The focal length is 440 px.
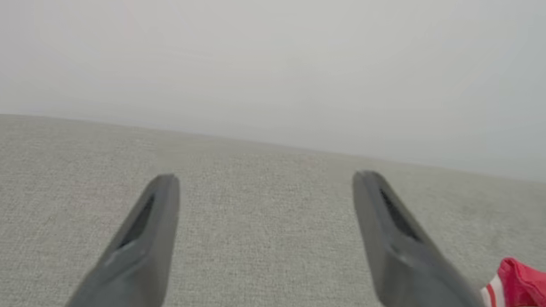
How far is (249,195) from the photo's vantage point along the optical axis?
0.39m

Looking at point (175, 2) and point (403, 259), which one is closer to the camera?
point (403, 259)

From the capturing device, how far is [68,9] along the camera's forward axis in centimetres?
54.4

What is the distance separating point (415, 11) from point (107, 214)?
470mm

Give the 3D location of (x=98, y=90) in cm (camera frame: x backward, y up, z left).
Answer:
(-60.5, 8.8, 24.1)

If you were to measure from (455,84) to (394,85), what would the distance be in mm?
94

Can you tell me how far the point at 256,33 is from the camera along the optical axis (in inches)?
22.95

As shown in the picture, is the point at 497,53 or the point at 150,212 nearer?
the point at 150,212

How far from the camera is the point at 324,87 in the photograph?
0.64 meters

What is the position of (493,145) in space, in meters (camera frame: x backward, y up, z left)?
(-0.715, 0.013, -0.359)

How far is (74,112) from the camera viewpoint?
61.9 centimetres

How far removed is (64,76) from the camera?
591mm

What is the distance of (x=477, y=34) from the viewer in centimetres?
61.0

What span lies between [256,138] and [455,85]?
308 millimetres

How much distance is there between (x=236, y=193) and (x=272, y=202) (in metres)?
0.03

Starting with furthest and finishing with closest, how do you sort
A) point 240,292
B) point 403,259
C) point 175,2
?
point 175,2
point 240,292
point 403,259

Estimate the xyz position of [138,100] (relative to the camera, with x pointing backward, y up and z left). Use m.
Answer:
(-0.619, 0.075, 0.189)

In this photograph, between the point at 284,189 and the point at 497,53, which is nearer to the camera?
the point at 284,189

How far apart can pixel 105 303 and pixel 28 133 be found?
43.6 centimetres

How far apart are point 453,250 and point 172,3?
429 millimetres

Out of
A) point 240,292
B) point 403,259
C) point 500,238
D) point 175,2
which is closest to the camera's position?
point 403,259

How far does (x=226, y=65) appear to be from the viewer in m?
0.60

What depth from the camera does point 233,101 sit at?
2.079 ft
